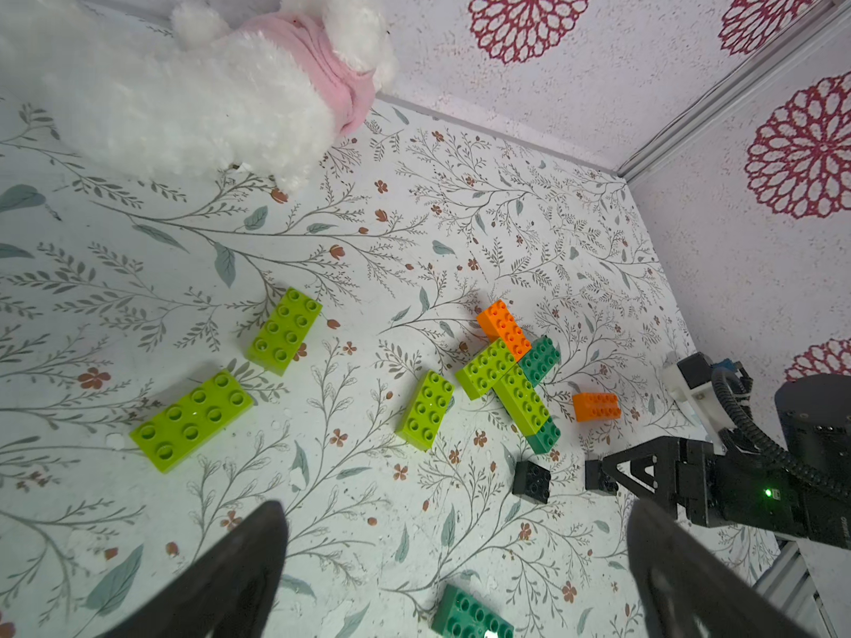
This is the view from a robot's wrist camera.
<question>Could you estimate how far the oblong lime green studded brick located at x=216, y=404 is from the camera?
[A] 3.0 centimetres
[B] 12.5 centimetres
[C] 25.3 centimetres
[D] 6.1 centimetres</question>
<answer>[C]</answer>
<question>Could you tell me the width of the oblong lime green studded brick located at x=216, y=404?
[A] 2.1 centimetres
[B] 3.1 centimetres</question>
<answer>[B]</answer>
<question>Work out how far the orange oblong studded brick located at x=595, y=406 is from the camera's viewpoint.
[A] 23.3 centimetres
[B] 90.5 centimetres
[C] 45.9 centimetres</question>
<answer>[C]</answer>
